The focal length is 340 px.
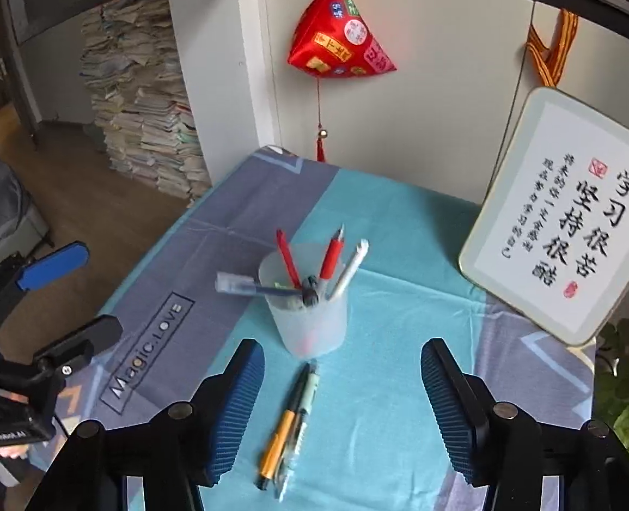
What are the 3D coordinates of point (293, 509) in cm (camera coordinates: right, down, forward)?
(-2.4, 21.8, 22.9)

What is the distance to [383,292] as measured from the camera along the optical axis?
37.2 cm

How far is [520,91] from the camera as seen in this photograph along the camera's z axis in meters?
0.460

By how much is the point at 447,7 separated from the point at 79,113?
2806mm

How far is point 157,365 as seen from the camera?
327 mm

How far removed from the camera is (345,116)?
69.1cm

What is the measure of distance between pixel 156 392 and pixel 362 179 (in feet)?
1.349

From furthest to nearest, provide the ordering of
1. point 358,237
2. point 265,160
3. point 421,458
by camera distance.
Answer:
point 265,160
point 358,237
point 421,458

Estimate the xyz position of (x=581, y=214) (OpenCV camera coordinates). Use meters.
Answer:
(0.271, -0.043, 0.261)

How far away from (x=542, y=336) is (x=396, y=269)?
194 mm

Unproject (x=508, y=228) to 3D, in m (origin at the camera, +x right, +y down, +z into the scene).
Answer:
(0.211, -0.030, 0.323)

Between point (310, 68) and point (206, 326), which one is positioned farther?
point (310, 68)

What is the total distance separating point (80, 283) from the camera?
3.610 ft

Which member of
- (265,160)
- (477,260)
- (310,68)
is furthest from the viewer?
(265,160)

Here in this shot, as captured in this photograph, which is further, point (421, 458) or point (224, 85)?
point (224, 85)

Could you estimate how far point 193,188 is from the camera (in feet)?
4.122

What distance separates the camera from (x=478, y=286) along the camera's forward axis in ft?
1.191

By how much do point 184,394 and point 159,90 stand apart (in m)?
1.048

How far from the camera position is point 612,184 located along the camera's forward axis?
230 millimetres

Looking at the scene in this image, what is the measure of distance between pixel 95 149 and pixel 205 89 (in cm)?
163.9

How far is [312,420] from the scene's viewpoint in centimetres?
28.5

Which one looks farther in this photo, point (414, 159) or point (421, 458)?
point (414, 159)

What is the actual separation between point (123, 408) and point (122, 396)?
0.046ft
